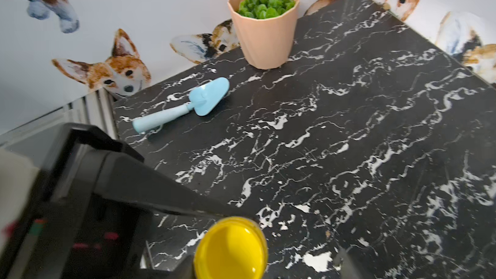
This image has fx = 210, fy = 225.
If pixel size alone were used to judge real size, would that method overestimate or underestimate the yellow paint jar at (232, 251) relative to the light blue trowel?
overestimate
Suppose a lens blur is added that grows stronger with distance from the camera. Which of the light blue trowel or the yellow paint jar would be more blurred?
the light blue trowel
From the camera's view, which way would the light blue trowel have to be slid to move it away from the gripper, right or left?
left
